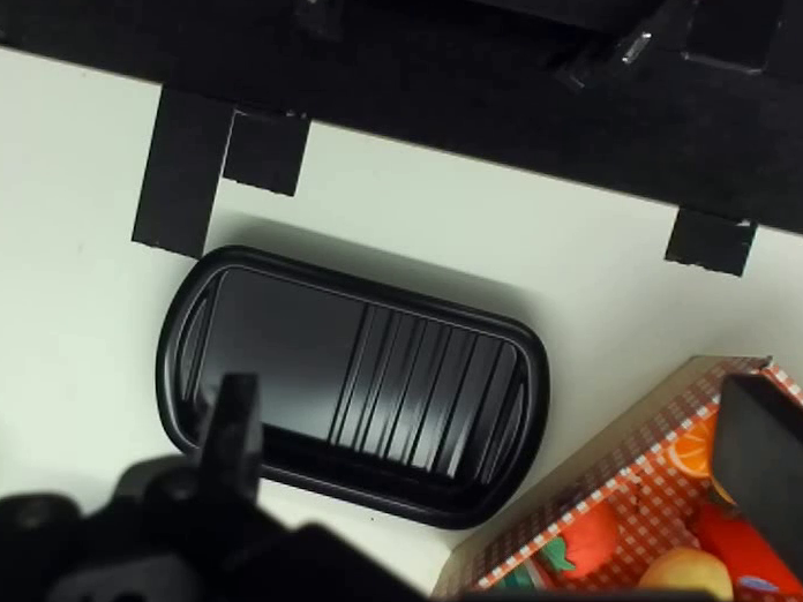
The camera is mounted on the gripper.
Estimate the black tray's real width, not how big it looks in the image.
About 15.2 centimeters
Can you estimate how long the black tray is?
About 25.9 centimeters
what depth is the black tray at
About 58.0 centimeters
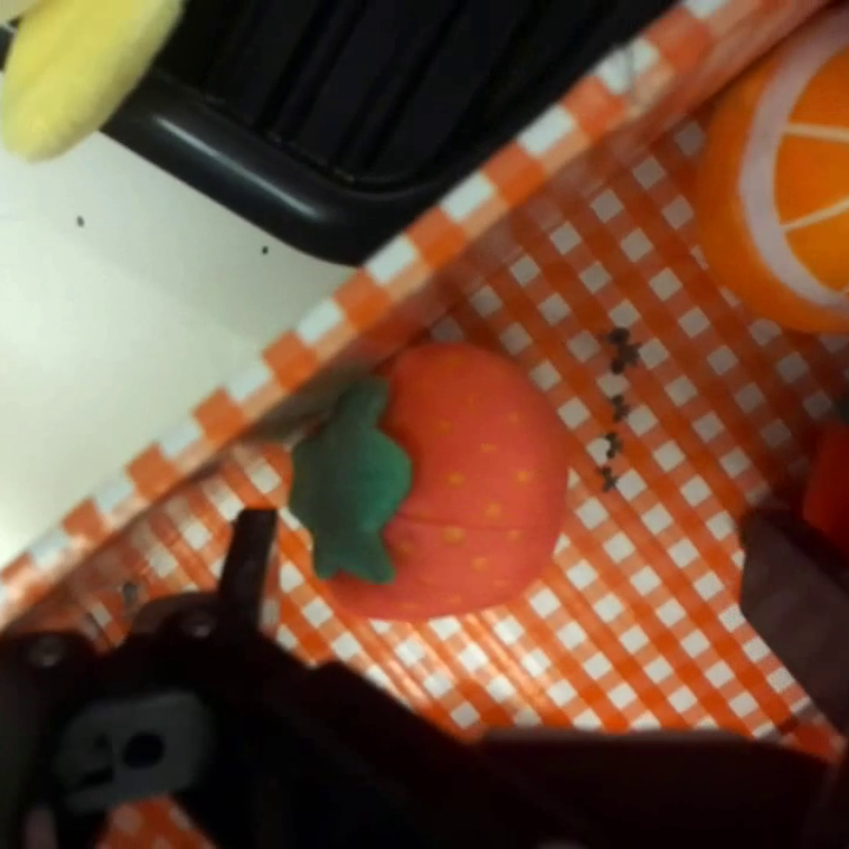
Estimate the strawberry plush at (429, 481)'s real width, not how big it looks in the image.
About 4.8 centimeters
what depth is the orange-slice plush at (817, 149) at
About 14.2 centimeters
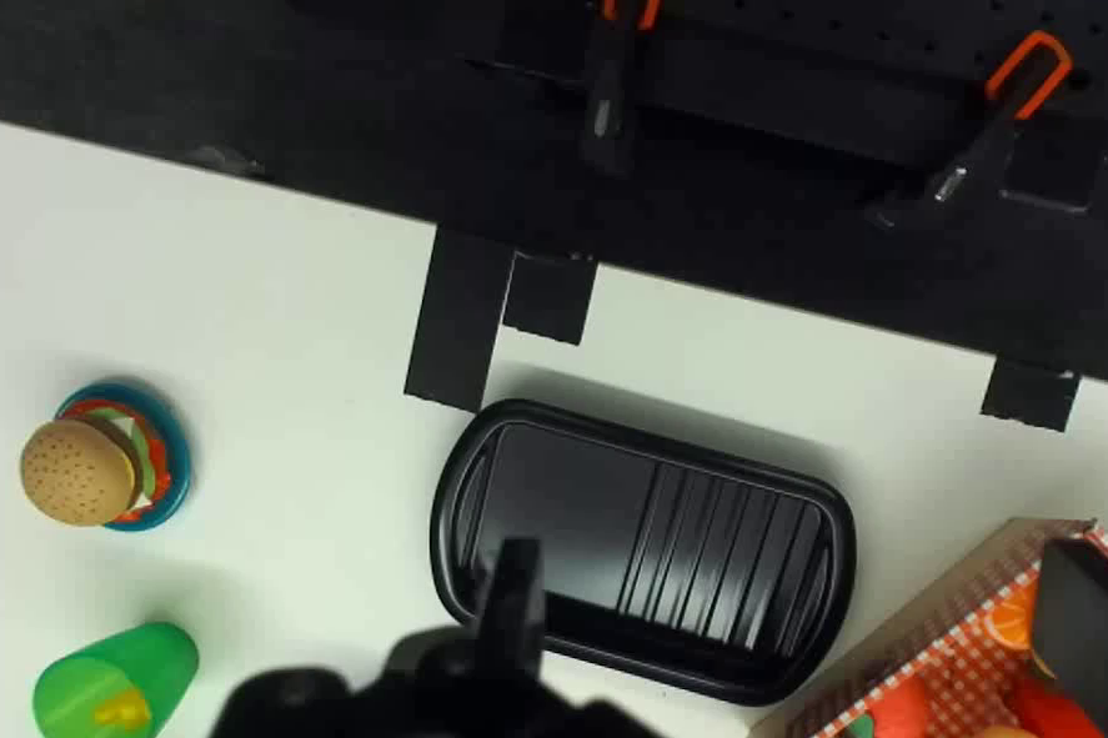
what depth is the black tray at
About 58.1 centimeters
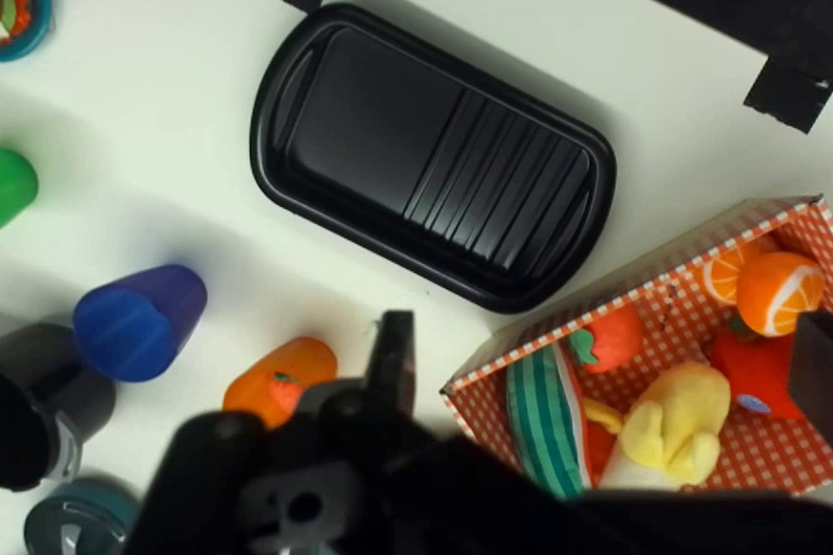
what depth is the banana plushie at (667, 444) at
About 46.5 centimeters
